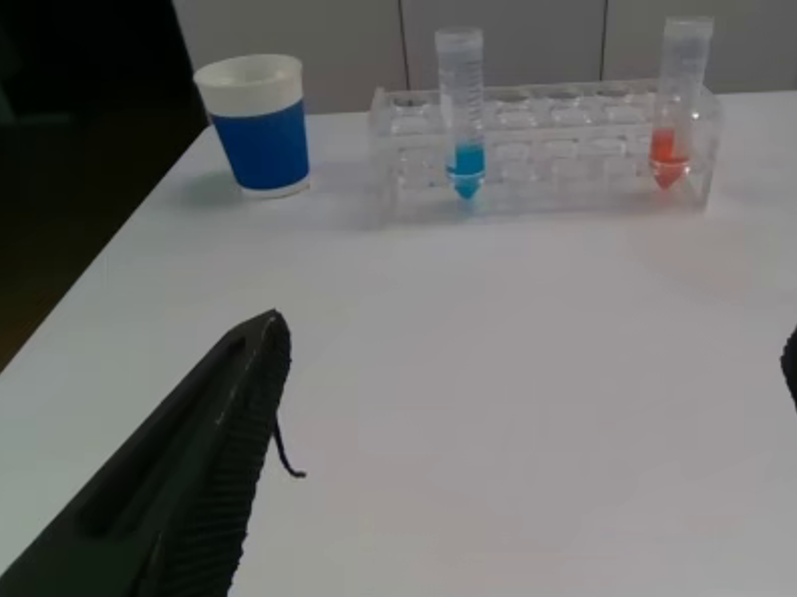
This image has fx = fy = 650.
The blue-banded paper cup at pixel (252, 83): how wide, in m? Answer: ~0.064 m
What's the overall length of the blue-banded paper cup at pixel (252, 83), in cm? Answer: ~10.1 cm
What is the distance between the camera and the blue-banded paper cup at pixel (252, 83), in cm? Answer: ~44.5 cm
